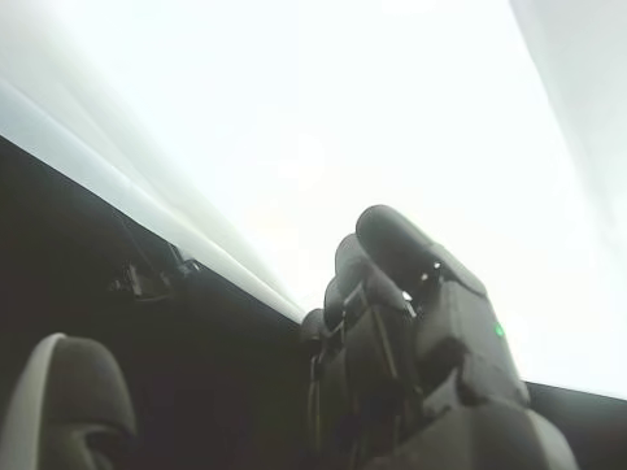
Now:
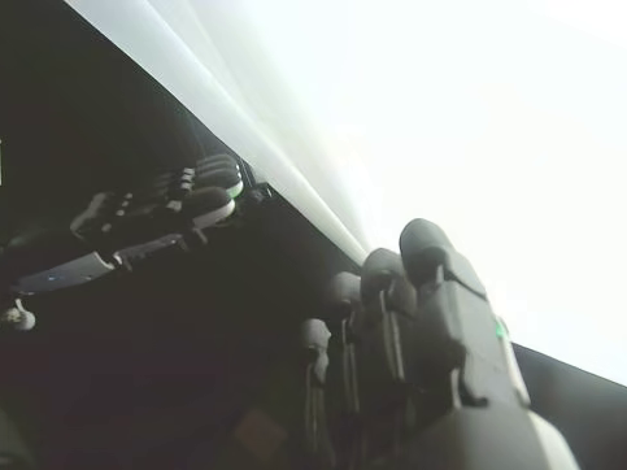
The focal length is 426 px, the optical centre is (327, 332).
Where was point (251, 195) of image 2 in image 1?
[178, 270]
